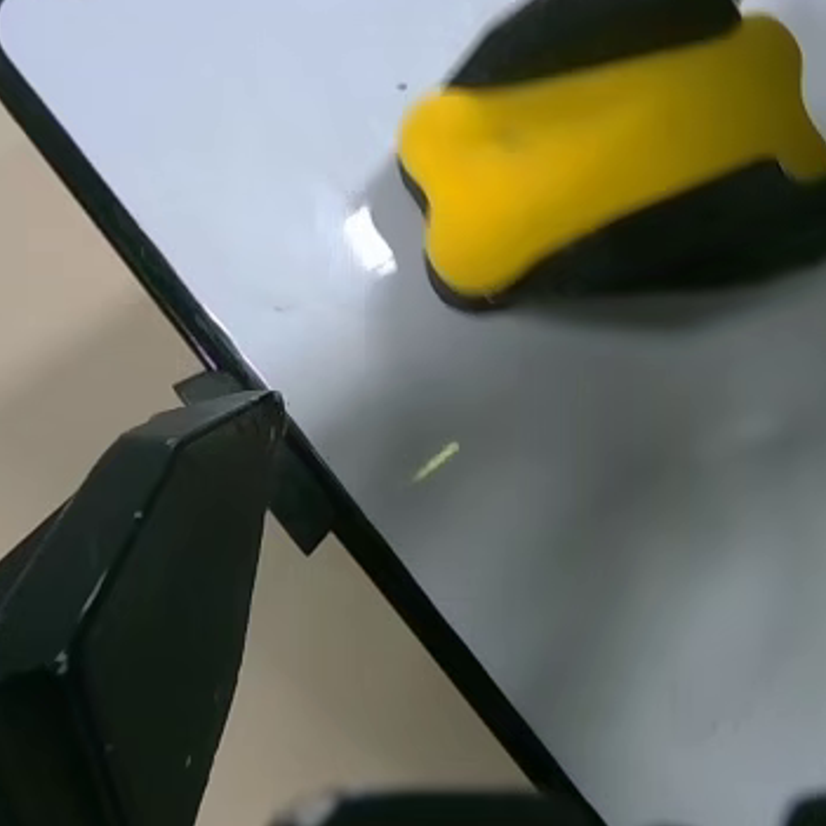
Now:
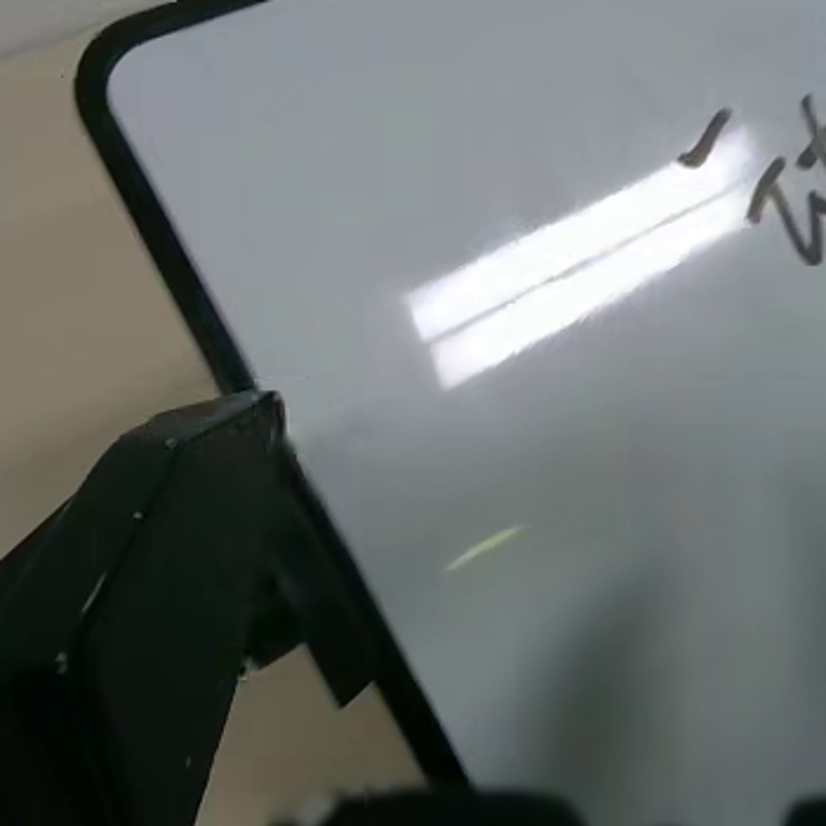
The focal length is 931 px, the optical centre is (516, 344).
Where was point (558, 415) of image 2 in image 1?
[419, 342]
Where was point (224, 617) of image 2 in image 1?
on the gripper
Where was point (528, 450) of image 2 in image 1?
[391, 383]
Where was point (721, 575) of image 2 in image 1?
[606, 478]
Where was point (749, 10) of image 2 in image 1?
out of view
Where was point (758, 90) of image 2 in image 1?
out of view
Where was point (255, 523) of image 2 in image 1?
on the gripper
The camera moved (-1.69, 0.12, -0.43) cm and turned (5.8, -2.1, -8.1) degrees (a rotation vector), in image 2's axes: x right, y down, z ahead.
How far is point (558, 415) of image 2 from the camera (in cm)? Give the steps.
In image 1: (419, 342)
Lens distortion: small
Corrected for the turn = (419, 342) rotated by (-5.8, 2.1, 8.1) degrees = (448, 425)
Disparity in x = 448 − 558 = -110 px
Pixels from centre = 448 − 516 = -68 px
Depth = (focal length × move right − pixels from centre × move ahead) / disparity = (931 × (-1.69) − (-68) × (-0.43)) / (-110) = (-1573.39 − 29.24) / (-110) = -1602.63 / (-110) = 14.6 cm
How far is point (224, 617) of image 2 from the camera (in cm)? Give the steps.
In image 1: it moves with the camera, so can't triangulate
Depth ≈ 8.5 cm
